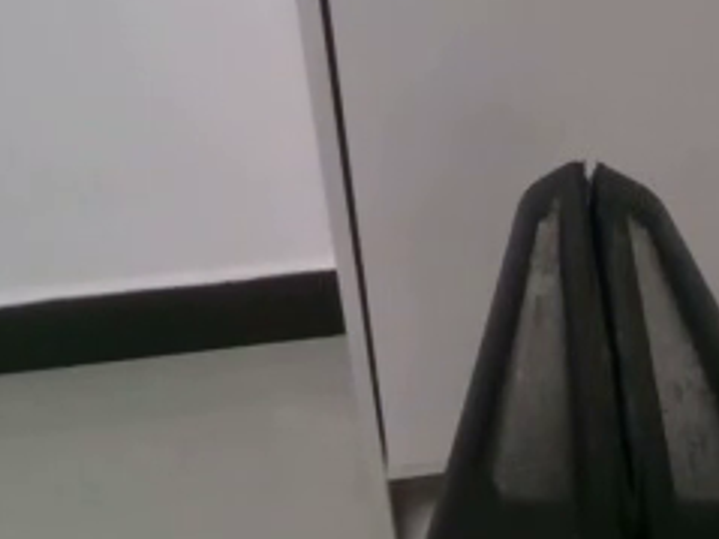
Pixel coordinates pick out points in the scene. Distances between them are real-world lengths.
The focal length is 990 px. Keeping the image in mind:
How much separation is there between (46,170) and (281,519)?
313 mm

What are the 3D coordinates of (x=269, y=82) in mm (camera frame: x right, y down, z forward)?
(-64, -136, 731)

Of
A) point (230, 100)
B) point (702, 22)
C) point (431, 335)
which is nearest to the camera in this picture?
point (702, 22)

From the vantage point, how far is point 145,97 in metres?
0.74

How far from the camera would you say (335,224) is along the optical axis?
460 mm

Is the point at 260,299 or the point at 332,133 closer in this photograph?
the point at 332,133

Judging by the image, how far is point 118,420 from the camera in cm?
84.2

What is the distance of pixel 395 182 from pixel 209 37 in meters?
0.30

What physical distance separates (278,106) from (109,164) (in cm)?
13.4

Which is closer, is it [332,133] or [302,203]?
[332,133]

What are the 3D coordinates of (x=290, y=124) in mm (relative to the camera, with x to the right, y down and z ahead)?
(-50, -109, 753)

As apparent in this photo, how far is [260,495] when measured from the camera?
78.0 cm

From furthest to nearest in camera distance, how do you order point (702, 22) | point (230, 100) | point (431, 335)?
point (230, 100)
point (431, 335)
point (702, 22)

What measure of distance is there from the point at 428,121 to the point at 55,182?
428mm

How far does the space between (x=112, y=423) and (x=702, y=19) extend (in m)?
0.60

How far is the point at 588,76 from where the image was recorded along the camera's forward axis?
0.43 m

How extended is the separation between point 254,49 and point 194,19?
0.149 ft

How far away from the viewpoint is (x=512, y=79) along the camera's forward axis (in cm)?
42.5

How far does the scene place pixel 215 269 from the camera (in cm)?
84.1

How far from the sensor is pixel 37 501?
79.9 centimetres

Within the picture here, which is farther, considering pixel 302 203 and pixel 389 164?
pixel 302 203

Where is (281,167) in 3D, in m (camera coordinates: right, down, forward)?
(-0.059, -0.080, 0.782)

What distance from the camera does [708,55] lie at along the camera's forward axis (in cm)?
42.6
